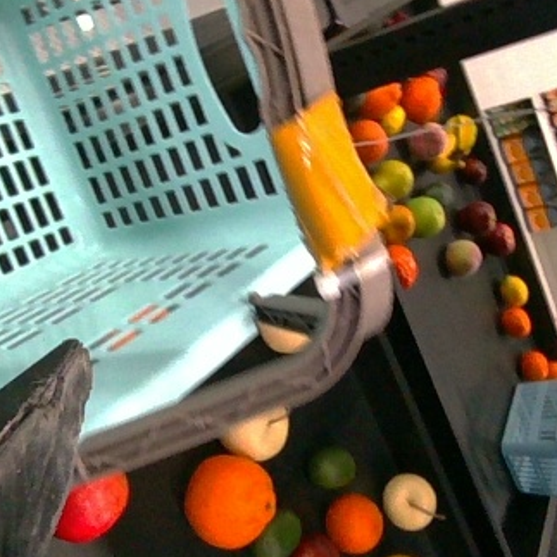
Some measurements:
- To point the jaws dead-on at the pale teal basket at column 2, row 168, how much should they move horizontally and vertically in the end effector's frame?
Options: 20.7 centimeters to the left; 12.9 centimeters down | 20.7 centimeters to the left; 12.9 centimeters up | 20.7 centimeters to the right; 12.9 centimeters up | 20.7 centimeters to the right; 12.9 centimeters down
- 20.7 centimeters to the left; 12.9 centimeters down
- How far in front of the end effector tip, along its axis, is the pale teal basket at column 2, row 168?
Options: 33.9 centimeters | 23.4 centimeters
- 33.9 centimeters
